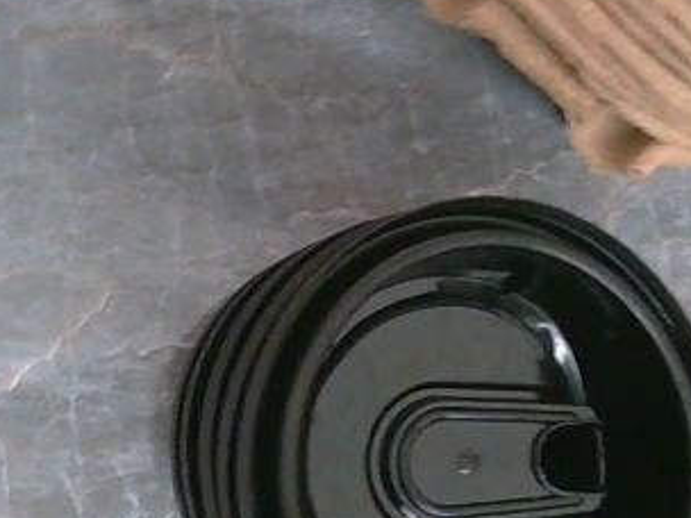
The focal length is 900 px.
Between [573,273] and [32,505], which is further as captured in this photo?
[32,505]

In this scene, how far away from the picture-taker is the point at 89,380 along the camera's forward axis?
0.200 metres

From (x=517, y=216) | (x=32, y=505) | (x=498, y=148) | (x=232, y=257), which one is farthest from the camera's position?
(x=498, y=148)

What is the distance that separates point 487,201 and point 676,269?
116mm

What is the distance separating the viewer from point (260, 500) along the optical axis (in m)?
0.141

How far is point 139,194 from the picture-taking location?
0.210 metres

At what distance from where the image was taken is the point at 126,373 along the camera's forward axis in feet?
0.663

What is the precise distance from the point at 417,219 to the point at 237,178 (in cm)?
7.4

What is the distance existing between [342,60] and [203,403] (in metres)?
0.105

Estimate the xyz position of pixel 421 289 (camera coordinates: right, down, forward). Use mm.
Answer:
(14, 6, 167)

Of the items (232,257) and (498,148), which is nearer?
(232,257)

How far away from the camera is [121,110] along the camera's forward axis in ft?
0.695

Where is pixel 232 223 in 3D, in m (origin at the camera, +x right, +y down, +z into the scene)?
(-0.027, -0.008, 0.215)

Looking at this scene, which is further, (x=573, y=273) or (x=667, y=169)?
(x=667, y=169)

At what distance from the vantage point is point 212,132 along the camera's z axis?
218 mm

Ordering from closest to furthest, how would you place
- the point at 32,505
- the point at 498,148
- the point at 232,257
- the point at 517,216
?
the point at 517,216 → the point at 32,505 → the point at 232,257 → the point at 498,148

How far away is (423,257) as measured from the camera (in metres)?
0.152

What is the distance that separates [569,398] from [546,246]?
3.5 centimetres

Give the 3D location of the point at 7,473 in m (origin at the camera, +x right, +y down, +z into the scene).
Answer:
(-0.074, 0.047, 0.191)

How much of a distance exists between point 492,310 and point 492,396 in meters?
0.017

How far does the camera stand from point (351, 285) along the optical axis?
0.150m

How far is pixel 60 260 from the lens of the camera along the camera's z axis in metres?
0.202

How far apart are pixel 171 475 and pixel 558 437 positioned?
0.087m
